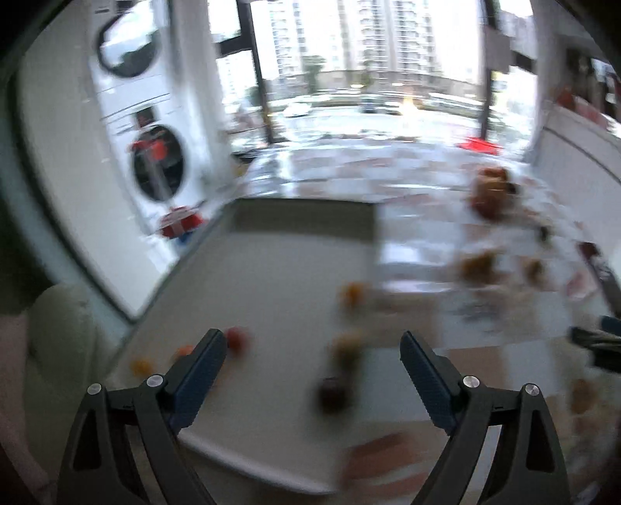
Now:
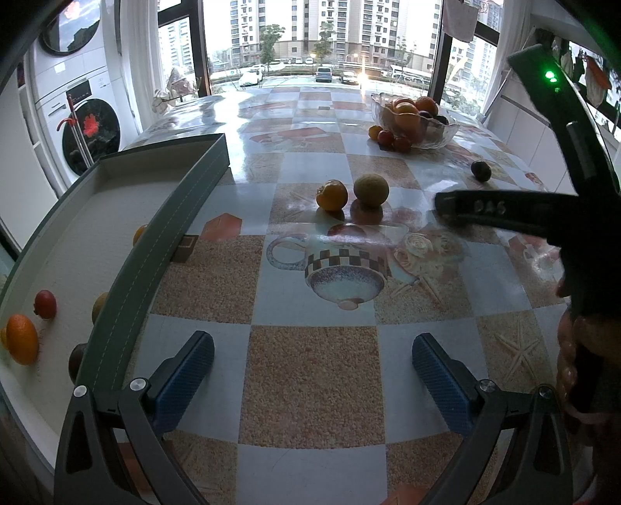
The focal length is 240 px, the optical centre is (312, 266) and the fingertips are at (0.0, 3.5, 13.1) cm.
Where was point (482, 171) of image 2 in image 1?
[544, 230]
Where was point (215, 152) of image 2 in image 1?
[377, 222]
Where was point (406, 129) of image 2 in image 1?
[495, 200]
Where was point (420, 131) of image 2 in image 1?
[503, 201]
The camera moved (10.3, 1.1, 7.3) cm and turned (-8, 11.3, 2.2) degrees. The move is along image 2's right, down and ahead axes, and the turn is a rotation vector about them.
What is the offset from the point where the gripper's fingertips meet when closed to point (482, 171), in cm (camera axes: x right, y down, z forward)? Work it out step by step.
Same point in image 1: (544, 230)
Lens distortion: too large to triangulate
Estimated depth ≈ 21.5 cm
Right of the camera ≈ 20.0 cm
Down from the camera ≈ -11.2 cm
Offset = (right, down, depth) - fingertips = (20.0, -11.2, 21.5) - (0.0, 3.5, 13.1) = (20.0, -14.7, 8.4) cm
Would closing now pinch that exact spot? no
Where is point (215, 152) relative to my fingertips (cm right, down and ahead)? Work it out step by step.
Same point in image 1: (377, 222)
Lens distortion: too large to triangulate
Estimated depth ≈ 18.2 cm
Right of the camera ≈ -8.5 cm
Down from the camera ≈ -10.0 cm
Offset = (right, down, depth) - fingertips = (-8.5, -10.0, 18.2) - (0.0, 3.5, 13.1) = (-8.5, -13.5, 5.1) cm
Would closing now pinch that exact spot? no
